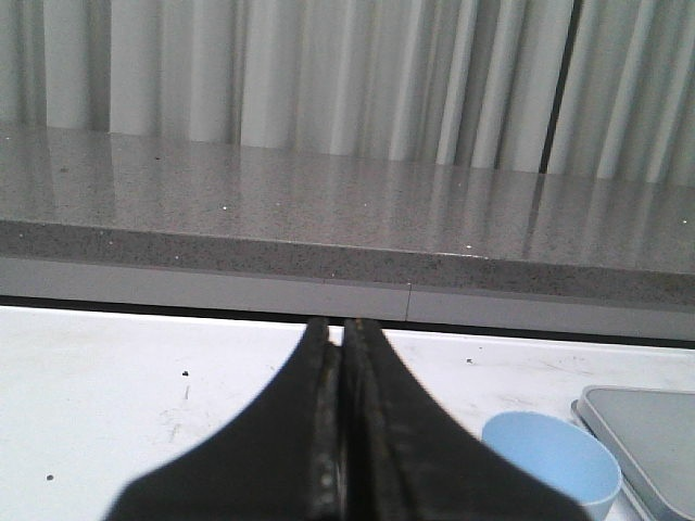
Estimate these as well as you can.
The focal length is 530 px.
(1) How far off is the scale located at 641,440 from whoever took this picture (centimeters)?
Solution: Approximately 39.5 centimeters
(2) Point 381,280 or the cup located at 553,461, farther from camera?
Solution: Point 381,280
(3) does point 613,107 sit closer to the lens than point 272,341 does
Write 1 for yes and 0 for no.
Solution: 0
(4) Determine whether point 453,145 is positioned at a distance of less than 69 centimeters from the camera. Write 1 for yes and 0 for no.
Solution: 0
(5) Depth of point 305,358 from the viewer (centimeters)?
Solution: Approximately 10.2 centimeters
(6) In this picture, how far from the camera is point 525,464 (centimeters)?
Solution: Approximately 34.2 centimeters
(7) How far does point 151,215 lie from the point of view of this shot (centimeters)?
Solution: Approximately 60.8 centimeters
